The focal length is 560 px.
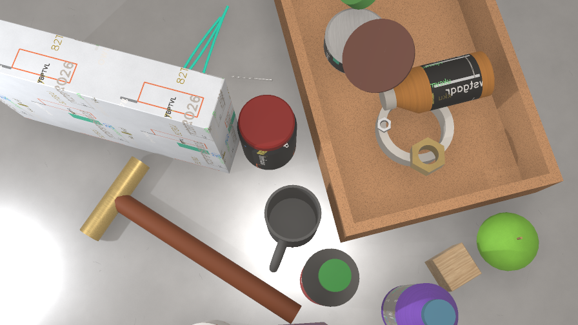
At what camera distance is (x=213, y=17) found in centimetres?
77.5

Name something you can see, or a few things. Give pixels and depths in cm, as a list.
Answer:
- nut [431, 147]: 68.8 cm
- coaster [378, 55]: 67.8 cm
- bottle [442, 84]: 66.4 cm

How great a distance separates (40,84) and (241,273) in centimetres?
30.6

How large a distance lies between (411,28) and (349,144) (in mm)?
188

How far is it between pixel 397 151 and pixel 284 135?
16.2 cm

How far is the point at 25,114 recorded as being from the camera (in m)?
0.72

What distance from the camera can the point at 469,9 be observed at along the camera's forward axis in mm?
748

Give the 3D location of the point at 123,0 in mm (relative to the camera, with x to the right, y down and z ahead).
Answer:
(-231, -227, 781)

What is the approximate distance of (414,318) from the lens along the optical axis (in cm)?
55.8

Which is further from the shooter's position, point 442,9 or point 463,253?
point 442,9

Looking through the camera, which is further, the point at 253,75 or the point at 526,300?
the point at 253,75

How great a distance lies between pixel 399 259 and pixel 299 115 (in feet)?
0.74

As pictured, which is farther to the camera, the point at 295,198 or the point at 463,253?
the point at 295,198

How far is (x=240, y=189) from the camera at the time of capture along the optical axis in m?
0.72

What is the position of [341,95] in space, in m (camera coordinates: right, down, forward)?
(0.070, -0.090, 0.745)

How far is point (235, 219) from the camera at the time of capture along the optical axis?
0.71m

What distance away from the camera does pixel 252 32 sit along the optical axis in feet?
2.52

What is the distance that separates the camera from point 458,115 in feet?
2.42
